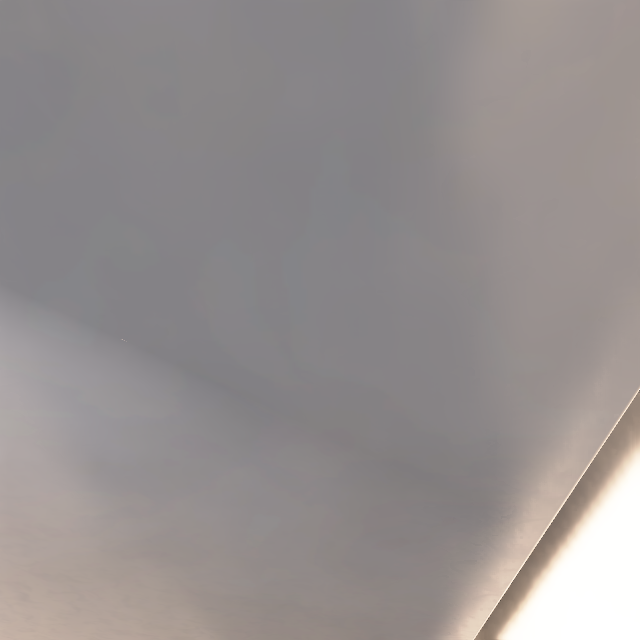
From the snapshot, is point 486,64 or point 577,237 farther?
point 577,237

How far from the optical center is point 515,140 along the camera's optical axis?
255mm

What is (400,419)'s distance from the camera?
1.356ft

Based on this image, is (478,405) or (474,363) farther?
(478,405)

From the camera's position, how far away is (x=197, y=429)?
43.6 cm

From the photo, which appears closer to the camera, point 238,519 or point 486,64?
point 486,64

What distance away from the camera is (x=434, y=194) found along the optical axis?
277mm

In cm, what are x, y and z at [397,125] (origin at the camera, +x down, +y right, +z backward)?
(-8.1, 3.2, -25.3)

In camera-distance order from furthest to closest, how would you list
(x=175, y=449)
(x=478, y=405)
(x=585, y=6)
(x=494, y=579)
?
(x=494, y=579), (x=175, y=449), (x=478, y=405), (x=585, y=6)

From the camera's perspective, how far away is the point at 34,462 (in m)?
0.484

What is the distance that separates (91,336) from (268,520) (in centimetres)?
26.1

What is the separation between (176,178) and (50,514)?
1.345 ft

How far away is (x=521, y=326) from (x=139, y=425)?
26.9cm

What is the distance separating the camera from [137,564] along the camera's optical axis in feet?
2.091

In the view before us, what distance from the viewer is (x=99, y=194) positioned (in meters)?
0.287

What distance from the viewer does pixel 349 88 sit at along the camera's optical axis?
242mm

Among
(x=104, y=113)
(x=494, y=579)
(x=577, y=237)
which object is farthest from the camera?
(x=494, y=579)

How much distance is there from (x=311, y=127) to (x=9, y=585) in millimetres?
694

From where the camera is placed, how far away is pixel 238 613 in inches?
29.20

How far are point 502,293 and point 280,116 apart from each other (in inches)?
5.88

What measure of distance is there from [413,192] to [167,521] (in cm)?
41.0

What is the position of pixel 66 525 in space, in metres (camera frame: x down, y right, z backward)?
(0.193, -0.238, -0.572)

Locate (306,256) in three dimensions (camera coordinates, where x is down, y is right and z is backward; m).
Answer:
(-0.032, -0.007, -0.309)
